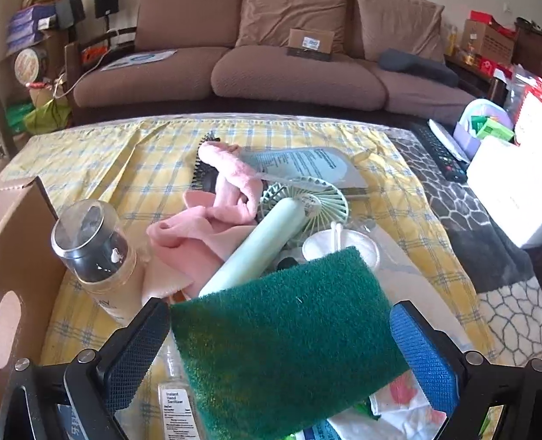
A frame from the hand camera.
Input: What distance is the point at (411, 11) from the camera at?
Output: 965mm
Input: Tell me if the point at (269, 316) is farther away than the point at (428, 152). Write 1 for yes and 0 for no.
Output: 0
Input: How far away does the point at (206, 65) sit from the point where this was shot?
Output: 844mm
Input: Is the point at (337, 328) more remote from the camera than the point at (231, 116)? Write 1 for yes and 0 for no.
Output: 0
